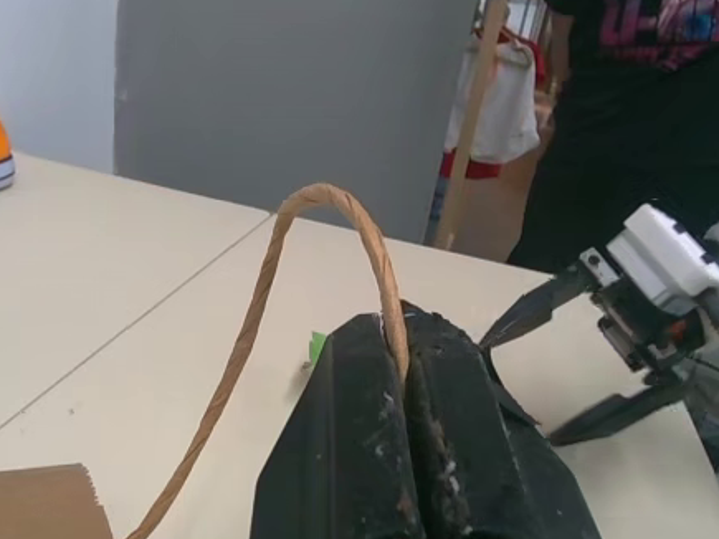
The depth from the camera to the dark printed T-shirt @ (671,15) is 88cm.
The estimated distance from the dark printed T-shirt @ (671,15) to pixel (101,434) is 88cm.
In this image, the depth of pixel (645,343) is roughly 33cm.
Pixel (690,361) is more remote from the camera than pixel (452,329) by 25cm.
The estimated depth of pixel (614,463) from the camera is 36cm.
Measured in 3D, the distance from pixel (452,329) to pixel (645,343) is 28cm.
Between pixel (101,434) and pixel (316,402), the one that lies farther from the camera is pixel (101,434).
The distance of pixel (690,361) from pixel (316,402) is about 32cm.
